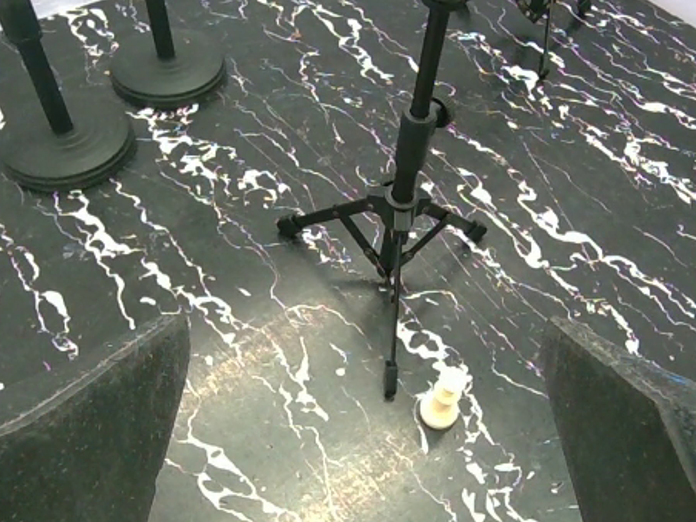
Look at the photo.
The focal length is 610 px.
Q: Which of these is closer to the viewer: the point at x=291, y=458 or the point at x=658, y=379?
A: The point at x=658, y=379.
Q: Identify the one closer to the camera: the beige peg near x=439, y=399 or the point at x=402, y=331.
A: The beige peg near x=439, y=399.
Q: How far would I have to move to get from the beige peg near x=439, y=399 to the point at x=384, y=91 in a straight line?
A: 34.3 cm.
